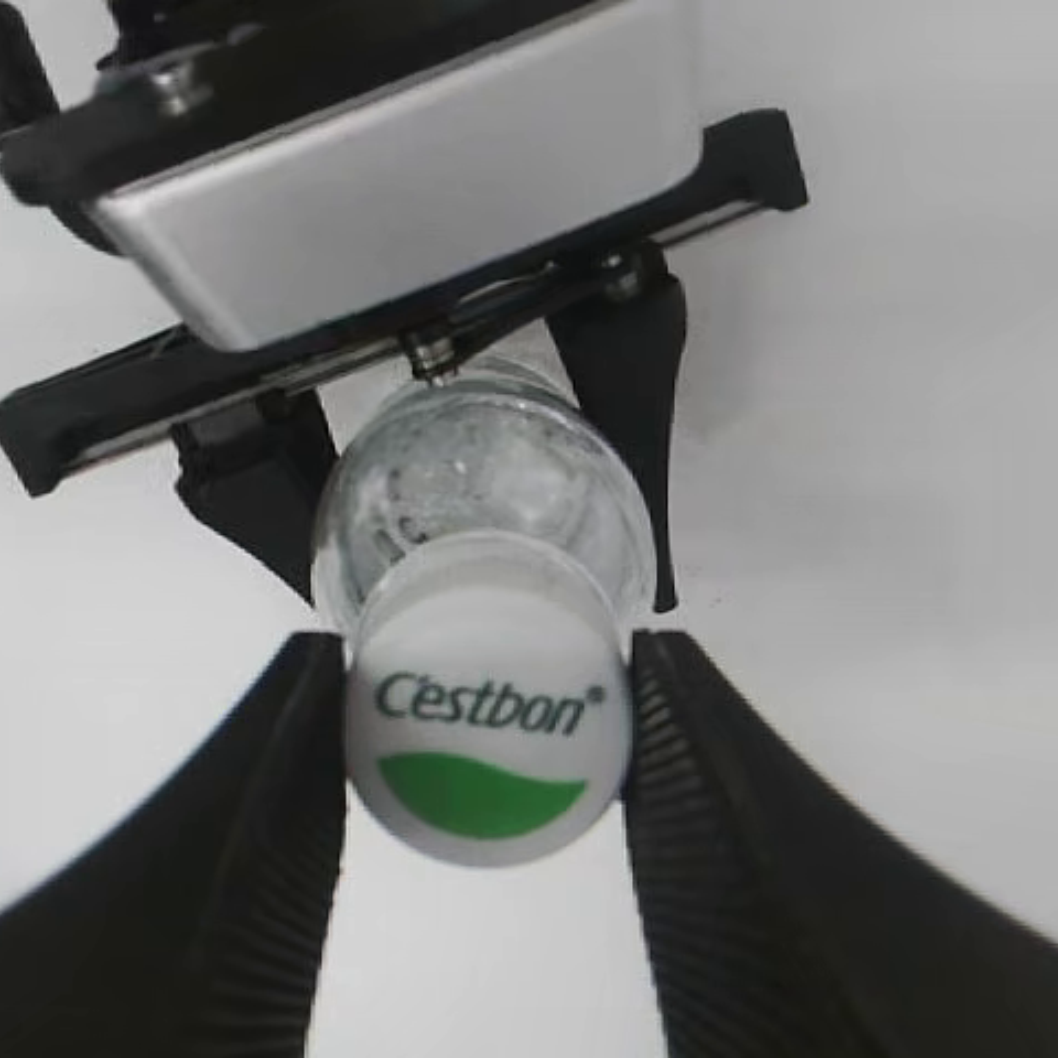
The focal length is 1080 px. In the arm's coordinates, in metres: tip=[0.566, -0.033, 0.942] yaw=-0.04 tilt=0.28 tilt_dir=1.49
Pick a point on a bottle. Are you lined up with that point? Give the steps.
Bottle: pixel (483, 545)
Spot straight below the gripper: (491, 715)
Gap right in the image ≈ 0.000 m
Gap up in the image ≈ 0.019 m
Image right, in the arm's axes = (cos(yaw), sin(yaw)) = (cos(-0.04), sin(-0.04)) = (0.999, -0.040)
Image up, in the arm's axes = (-sin(yaw), cos(yaw)) = (0.040, 0.999)
Move = gap right × image right + gap up × image up = 0.000 × (0.999, -0.040) + 0.019 × (0.040, 0.999) = (0.001, 0.019) m
New position = tip + move = (0.566, -0.033) + (0.001, 0.019) = (0.567, -0.014) m
Length of the move = √(0.001² + 0.019²) = 0.019 m
Lined up (within 0.02 m)? 0.019 < 0.02, so yes
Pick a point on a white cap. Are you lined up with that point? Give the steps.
White cap: pixel (488, 710)
Spot straight below the gripper: (491, 715)
Gap right in the image ≈ 0.000 m
Gap up in the image ≈ 0.005 m
Image right, in the arm's axes = (cos(yaw), sin(yaw)) = (cos(-0.04), sin(-0.04)) = (0.999, -0.040)
Image up, in the arm's axes = (-sin(yaw), cos(yaw)) = (0.040, 0.999)
Move = gap right × image right + gap up × image up = 0.000 × (0.999, -0.040) + 0.005 × (0.040, 0.999) = (0.000, 0.005) m
New position = tip + move = (0.566, -0.033) + (0.000, 0.005) = (0.566, -0.028) m
Length of the move = √(0.000² + 0.005²) = 0.005 m
Lined up (within 0.02 m)? 0.005 < 0.02, so yes
